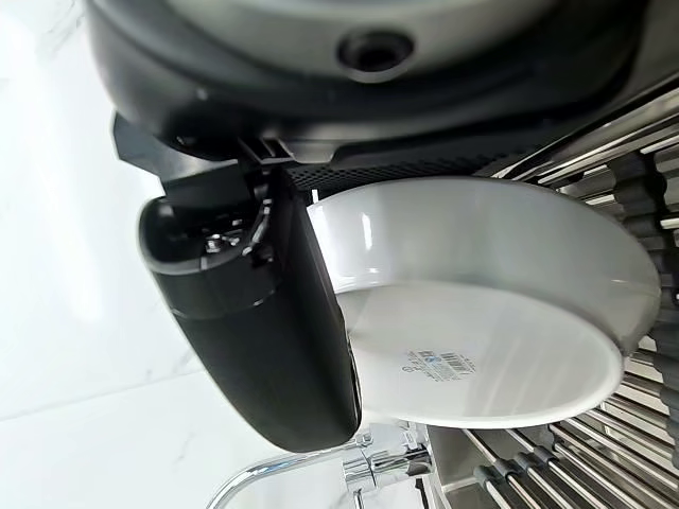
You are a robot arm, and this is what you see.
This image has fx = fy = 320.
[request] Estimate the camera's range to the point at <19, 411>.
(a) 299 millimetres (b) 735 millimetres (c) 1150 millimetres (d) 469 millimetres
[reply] d
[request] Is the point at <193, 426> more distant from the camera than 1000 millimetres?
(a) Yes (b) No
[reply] b
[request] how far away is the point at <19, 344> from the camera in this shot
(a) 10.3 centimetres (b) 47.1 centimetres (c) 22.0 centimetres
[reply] b
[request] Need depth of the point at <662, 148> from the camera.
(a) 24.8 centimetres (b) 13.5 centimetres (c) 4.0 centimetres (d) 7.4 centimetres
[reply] b
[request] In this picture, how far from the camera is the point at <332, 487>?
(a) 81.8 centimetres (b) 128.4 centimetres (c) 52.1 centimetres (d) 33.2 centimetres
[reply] c
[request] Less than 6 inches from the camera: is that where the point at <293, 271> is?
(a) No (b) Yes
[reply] b
